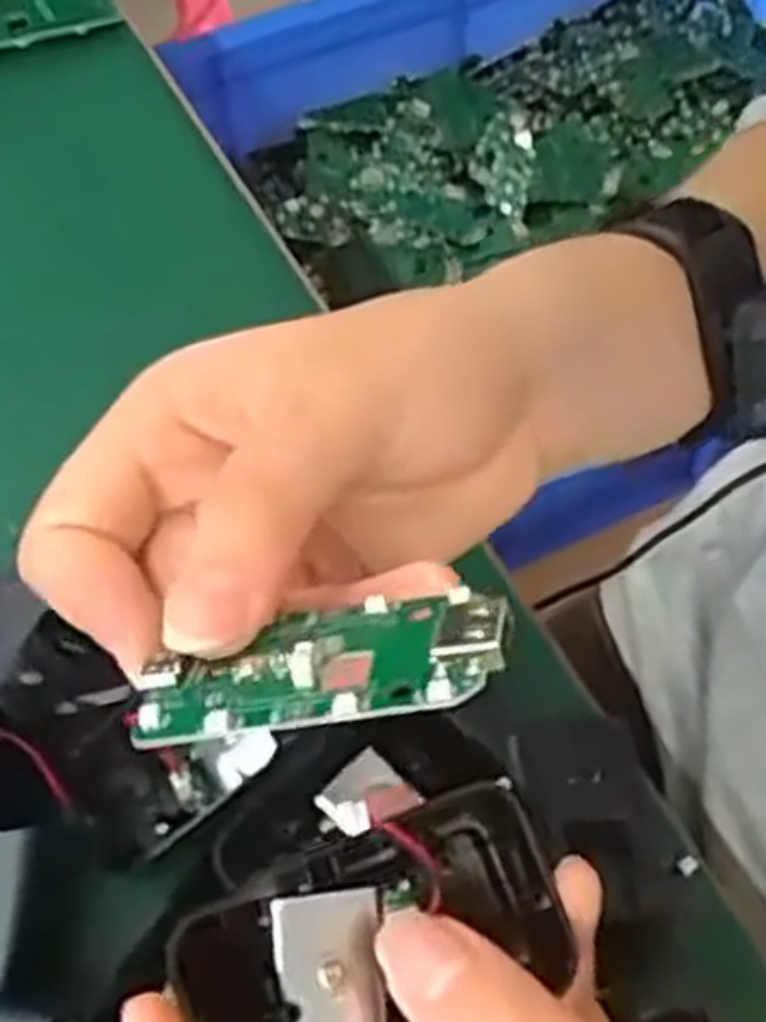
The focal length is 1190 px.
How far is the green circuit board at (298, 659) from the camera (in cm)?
20.3
